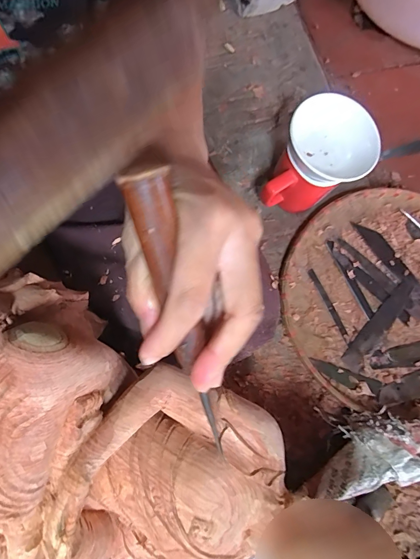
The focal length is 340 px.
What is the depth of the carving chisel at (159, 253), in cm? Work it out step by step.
Endpoints: (157, 162), (221, 452)
Real size ≈ 16.0 cm
Size in pixels = sqrt((221 - 157)^2 + (452 - 162)^2) = 297 px
Depth = focal length * real size / size in pixels = 340 * 16.0 / 297 = 18.3 cm
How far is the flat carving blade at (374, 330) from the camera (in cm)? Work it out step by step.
Endpoints: (414, 279), (345, 367)
Real size ≈ 13.9 cm
Size in pixels = sqrt((414 - 345)^2 + (367 - 279)^2) = 112 px
Depth = focal length * real size / size in pixels = 340 * 13.9 / 112 = 42.2 cm
